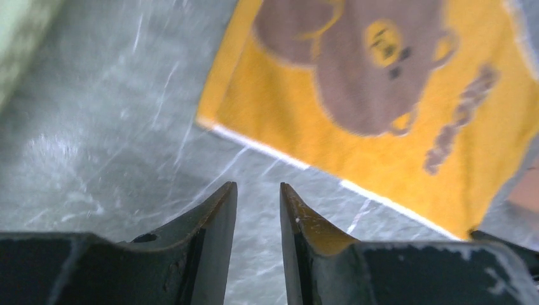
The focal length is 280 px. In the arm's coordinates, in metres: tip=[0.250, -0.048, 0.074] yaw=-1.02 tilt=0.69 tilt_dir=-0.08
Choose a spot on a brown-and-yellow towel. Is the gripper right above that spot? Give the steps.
Brown-and-yellow towel: at (381, 88)
Where the gripper would land: (220, 148)
Gap right in the picture ≈ 0.154 m
Gap up in the picture ≈ 0.039 m
Picture right, in the arm's axes = (cos(yaw), sin(yaw)) = (cos(-1.02), sin(-1.02)) = (0.523, -0.852)
Picture up, in the arm's axes = (-sin(yaw), cos(yaw)) = (0.852, 0.523)
Move = gap right × picture right + gap up × picture up = 0.154 × (0.523, -0.852) + 0.039 × (0.852, 0.523) = (0.114, -0.111) m
Goal = tip + move = (0.250, -0.048) + (0.114, -0.111) = (0.364, -0.159) m
Distance to move = √(0.114² + (-0.111)²) = 0.159 m
Lined up (within 0.02 m)? 0.159 ≥ 0.02, so no
